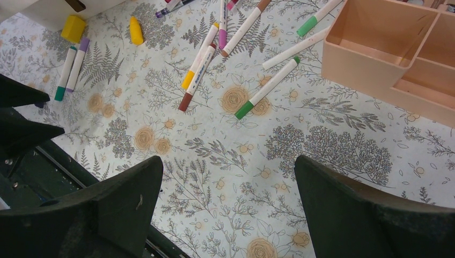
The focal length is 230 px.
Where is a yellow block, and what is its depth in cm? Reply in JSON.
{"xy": [74, 25], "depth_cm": 49.4}
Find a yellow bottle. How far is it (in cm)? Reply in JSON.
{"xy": [134, 27], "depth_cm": 43.9}
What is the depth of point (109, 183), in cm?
9.7
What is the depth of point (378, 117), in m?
0.291
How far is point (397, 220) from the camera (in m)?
0.058
